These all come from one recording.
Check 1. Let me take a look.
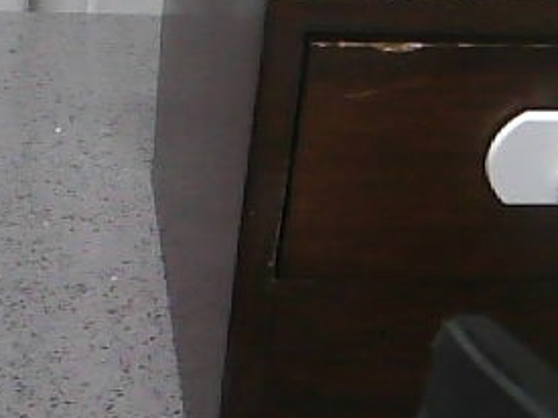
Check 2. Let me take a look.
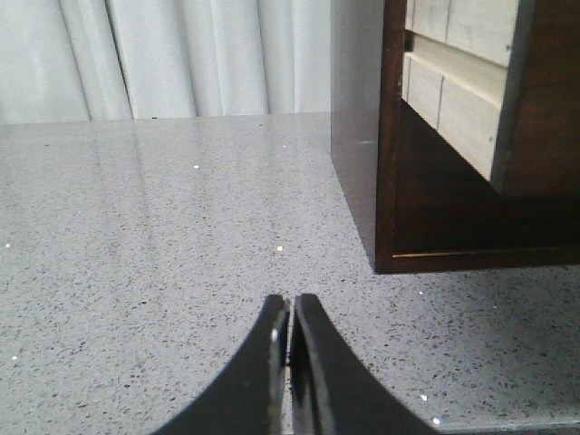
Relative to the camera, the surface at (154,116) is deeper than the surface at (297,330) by 67.9 cm.
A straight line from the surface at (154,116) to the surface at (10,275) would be 50.2 cm long.
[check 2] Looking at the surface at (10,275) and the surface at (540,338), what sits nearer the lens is the surface at (540,338).
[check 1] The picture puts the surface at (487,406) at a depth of 9.4 cm.
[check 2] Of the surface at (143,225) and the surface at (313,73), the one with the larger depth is the surface at (313,73).
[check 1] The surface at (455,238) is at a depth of 31.0 cm.
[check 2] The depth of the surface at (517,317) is 25.0 cm.
